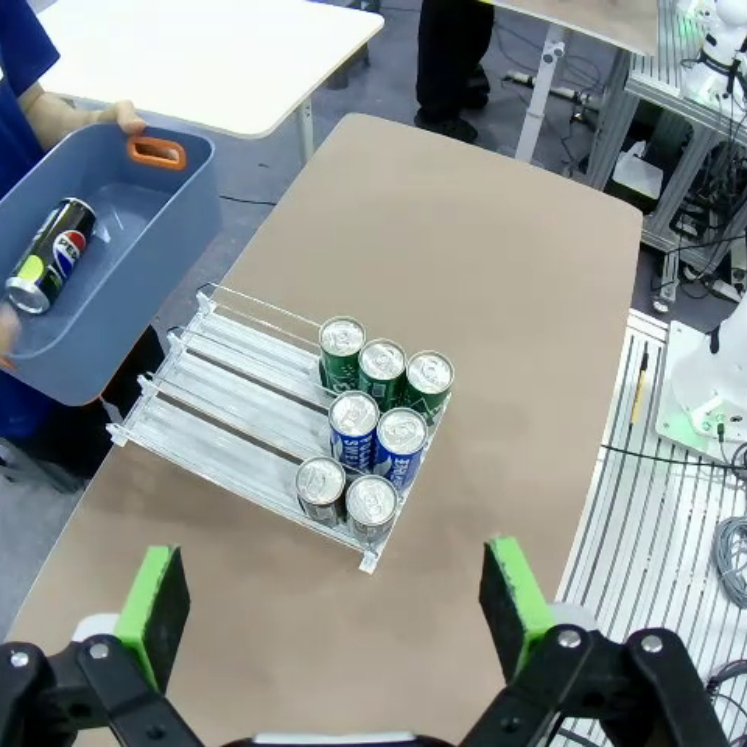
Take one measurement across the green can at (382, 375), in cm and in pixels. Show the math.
Physical size ≈ 4.6 cm
Edges: (360, 374), (404, 376)
Apparent size = √((404 − 360)² + (376 − 374)²) = 44 px
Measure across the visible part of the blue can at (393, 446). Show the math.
Physical size ≈ 4.6 cm
Edges: (377, 442), (421, 454)
Apparent size = √((421 − 377)² + (454 − 442)²) = 46 px
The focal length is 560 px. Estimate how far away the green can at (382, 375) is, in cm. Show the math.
Depth = focal length × physical size ÷ apparent size = 560 × 4.6 ÷ 44 = 58.5 cm
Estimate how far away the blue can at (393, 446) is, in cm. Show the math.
Depth = focal length × physical size ÷ apparent size = 560 × 4.6 ÷ 46 = 56.0 cm
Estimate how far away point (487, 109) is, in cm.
240.1
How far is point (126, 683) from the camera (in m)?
0.09
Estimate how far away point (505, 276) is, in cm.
82.3
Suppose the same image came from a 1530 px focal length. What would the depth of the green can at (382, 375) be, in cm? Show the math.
Depth = focal length × physical size ÷ apparent size = 1530 × 4.6 ÷ 44 = 160.0 cm
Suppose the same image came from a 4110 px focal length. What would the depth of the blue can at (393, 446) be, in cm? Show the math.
Depth = focal length × physical size ÷ apparent size = 4110 × 4.6 ÷ 46 = 411.0 cm
